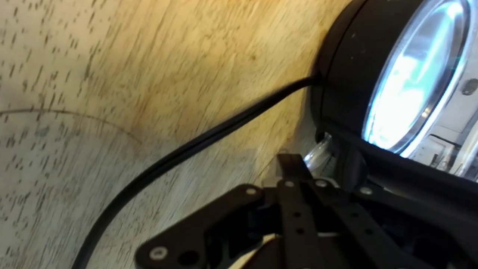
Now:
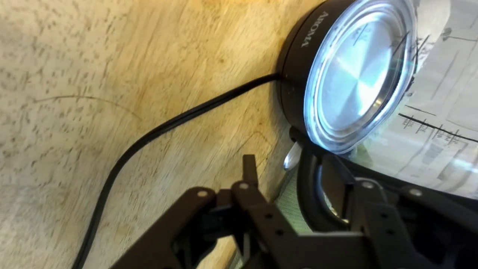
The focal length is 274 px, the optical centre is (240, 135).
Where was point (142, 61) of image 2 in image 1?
[147, 54]
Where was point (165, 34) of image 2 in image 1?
[184, 14]
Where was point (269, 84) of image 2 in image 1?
[303, 90]
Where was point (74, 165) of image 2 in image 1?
[33, 218]
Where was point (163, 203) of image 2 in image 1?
hidden
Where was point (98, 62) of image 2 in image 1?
[76, 53]
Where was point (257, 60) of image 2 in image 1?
[294, 58]
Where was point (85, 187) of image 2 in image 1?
[52, 248]
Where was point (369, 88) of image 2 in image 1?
[419, 96]
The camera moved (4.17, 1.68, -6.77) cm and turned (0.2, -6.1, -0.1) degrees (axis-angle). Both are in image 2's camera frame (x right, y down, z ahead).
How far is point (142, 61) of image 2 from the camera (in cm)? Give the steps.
Same point in image 1: (147, 54)
Lens distortion: small
Corrected for the turn = (147, 54) rotated by (-0.2, 6.1, 0.1) degrees = (179, 57)
Parallax in x = 179 - 142 = 37 px
Pixels from centre = 179 - 240 = -61 px
Depth = (focal length × move right - pixels from centre × move ahead) / parallax = (274 × 4.17 - (-61) × (-6.77)) / 37 = (1142.58 - 412.97) / 37 = 729.61 / 37 = 19.7 cm
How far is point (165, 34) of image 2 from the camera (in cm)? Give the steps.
Same point in image 1: (184, 14)
Lens distortion: small
Corrected for the turn = (184, 14) rotated by (-0.2, 6.1, 0.1) degrees = (214, 17)
Parallax in x = 214 - 165 = 49 px
Pixels from centre = 214 - 240 = -26 px
Depth = (focal length × move right - pixels from centre × move ahead) / parallax = (274 × 4.17 - (-26) × (-6.77)) / 49 = (1142.58 - 176.02) / 49 = 966.56 / 49 = 19.7 cm
